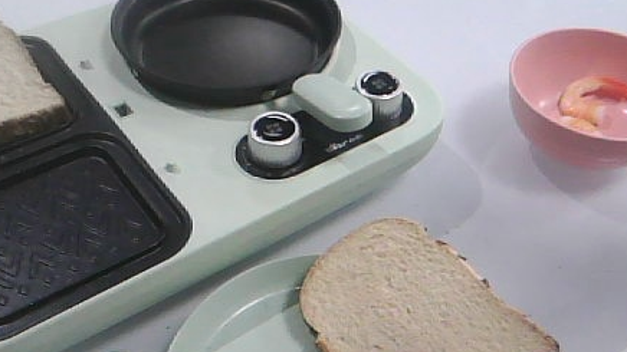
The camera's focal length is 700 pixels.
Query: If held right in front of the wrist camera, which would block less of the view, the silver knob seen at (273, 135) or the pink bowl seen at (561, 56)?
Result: the silver knob
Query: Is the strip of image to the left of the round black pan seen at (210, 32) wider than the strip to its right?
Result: no
